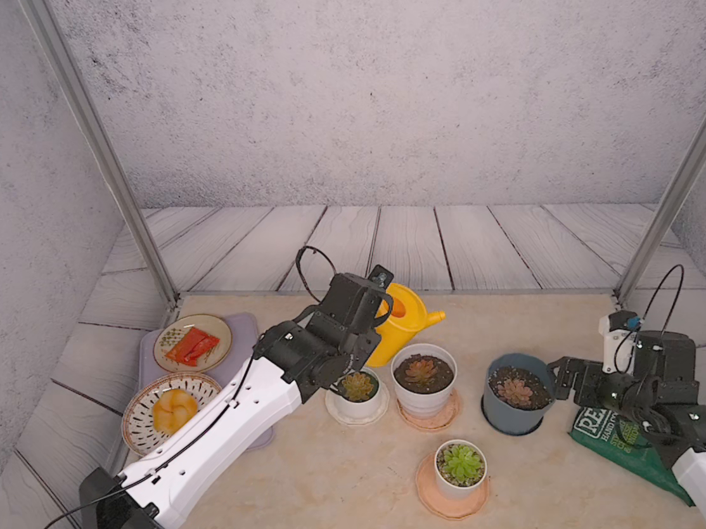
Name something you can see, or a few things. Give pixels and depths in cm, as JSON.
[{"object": "beige plate", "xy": [172, 332], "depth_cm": 112.7}, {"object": "red food sticks", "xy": [192, 344], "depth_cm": 109.8}, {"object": "white pot green succulent", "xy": [460, 465], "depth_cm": 81.5}, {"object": "terracotta saucer front", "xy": [438, 505], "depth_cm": 87.8}]
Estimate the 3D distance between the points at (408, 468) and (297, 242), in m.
0.58
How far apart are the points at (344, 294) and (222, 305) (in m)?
0.78
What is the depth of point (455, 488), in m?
0.81
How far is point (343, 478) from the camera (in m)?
0.92
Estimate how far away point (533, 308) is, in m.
1.21
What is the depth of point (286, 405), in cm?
50.3
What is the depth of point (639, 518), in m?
0.87
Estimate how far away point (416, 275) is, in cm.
123.2
